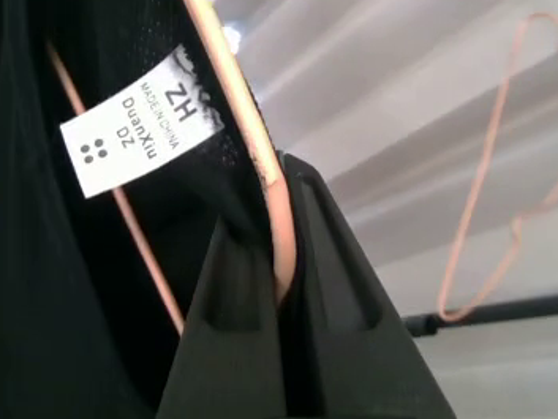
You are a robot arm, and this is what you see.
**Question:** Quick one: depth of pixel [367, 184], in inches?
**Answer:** Pixel [367, 184] sits 50 inches from the camera.

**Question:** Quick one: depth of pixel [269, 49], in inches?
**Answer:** Pixel [269, 49] sits 55 inches from the camera.

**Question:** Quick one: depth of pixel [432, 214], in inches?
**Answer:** Pixel [432, 214] sits 46 inches from the camera.

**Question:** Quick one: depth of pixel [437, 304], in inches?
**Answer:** Pixel [437, 304] sits 47 inches from the camera.

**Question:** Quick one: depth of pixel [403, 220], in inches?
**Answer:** Pixel [403, 220] sits 48 inches from the camera.

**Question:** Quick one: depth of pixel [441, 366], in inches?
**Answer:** Pixel [441, 366] sits 48 inches from the camera.

